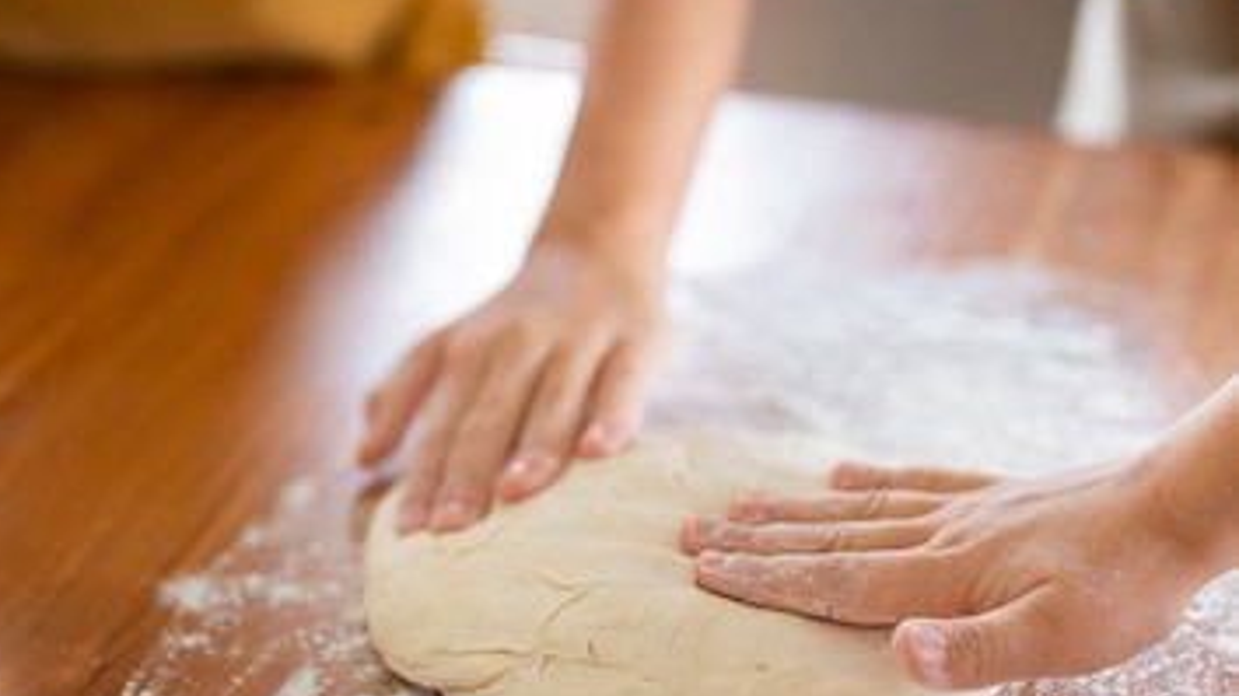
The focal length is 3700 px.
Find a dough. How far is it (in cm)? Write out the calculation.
Location: (638, 624)
Edges: (365, 568), (988, 694)
Size in the image = √((988 - 365)² + (694 - 568)²) = 636 px
True size ≈ 20.0 cm
Distance from the camera = focal length · true size / size in the image = 3700 · 20.0 / 636 = 116.4 cm
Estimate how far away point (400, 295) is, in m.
1.396
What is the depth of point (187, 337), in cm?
136.7
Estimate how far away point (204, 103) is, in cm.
154.4
